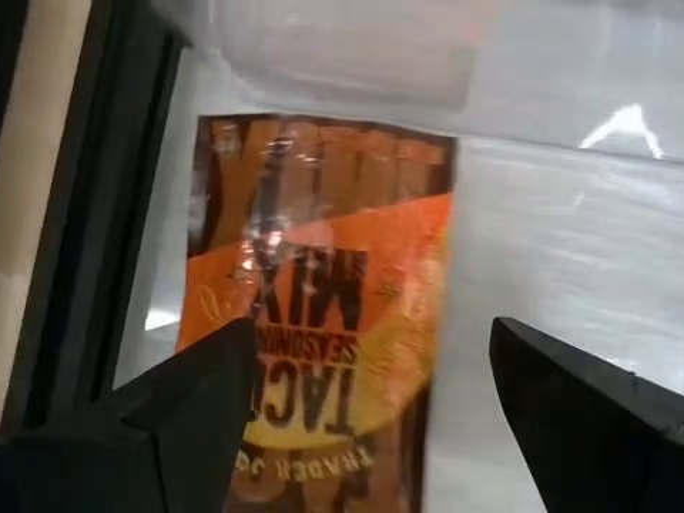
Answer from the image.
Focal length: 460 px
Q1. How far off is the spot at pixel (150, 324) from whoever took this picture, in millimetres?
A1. 143 millimetres

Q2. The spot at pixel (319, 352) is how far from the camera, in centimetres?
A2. 11.6 centimetres

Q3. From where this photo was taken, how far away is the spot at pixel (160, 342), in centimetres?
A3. 14.3 centimetres

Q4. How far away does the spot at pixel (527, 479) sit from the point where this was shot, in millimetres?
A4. 135 millimetres

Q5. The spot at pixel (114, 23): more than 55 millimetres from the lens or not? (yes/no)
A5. Yes

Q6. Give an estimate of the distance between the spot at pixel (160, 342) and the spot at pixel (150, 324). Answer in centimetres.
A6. 0.7 centimetres

